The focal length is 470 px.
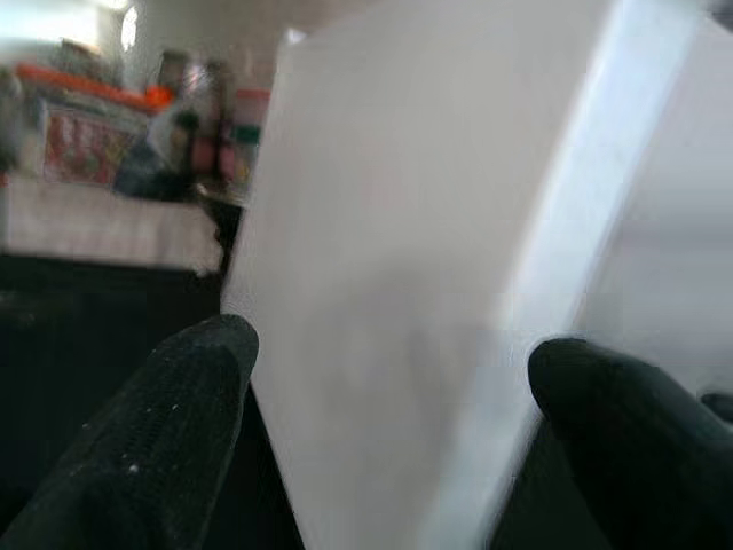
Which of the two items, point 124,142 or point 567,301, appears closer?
point 567,301

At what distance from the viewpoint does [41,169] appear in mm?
1053

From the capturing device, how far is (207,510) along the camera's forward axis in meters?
0.07

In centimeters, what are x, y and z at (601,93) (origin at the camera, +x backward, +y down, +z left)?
(-14.3, -5.6, -7.1)

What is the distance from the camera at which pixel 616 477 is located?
72 mm

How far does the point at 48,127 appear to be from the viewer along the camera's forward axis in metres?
1.04

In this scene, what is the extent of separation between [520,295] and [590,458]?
0.09 m

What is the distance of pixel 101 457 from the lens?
2.28 inches

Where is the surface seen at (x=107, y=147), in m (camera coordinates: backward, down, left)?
(-1.101, -0.305, 0.628)

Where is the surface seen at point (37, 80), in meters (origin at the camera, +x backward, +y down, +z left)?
(-1.034, -0.435, 0.746)

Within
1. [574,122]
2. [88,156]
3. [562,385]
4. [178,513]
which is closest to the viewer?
[178,513]

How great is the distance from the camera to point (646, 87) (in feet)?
0.47

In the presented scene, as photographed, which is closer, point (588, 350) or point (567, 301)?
point (588, 350)

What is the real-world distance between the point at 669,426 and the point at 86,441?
0.08 m

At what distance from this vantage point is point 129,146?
3.691 feet

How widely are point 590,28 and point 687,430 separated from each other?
128mm

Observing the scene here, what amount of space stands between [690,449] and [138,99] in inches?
51.02

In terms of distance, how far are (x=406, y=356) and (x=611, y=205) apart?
104mm

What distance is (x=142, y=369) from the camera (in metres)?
0.08

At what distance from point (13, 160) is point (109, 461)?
1321mm

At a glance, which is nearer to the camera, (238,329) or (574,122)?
(238,329)

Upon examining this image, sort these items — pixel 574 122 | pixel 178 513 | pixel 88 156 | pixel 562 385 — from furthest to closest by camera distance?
pixel 88 156 → pixel 574 122 → pixel 562 385 → pixel 178 513

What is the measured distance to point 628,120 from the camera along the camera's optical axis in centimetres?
14.6
